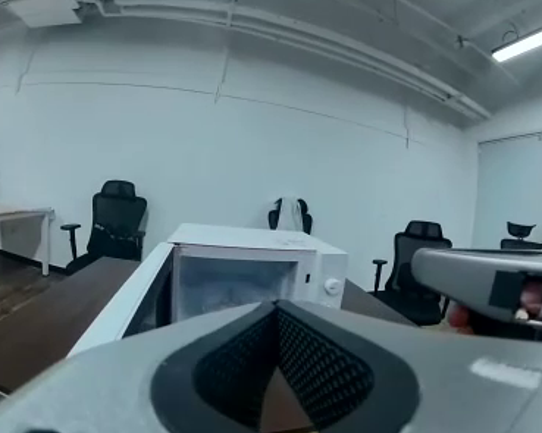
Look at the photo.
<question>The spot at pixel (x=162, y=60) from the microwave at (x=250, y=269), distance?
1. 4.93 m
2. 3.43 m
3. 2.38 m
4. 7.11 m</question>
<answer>3</answer>
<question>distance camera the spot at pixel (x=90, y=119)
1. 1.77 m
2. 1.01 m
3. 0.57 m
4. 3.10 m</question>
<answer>1</answer>
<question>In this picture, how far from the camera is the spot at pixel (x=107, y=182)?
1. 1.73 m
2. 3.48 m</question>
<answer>1</answer>
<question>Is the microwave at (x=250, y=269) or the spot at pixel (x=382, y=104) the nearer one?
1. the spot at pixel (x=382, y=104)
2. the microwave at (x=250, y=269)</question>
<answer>2</answer>
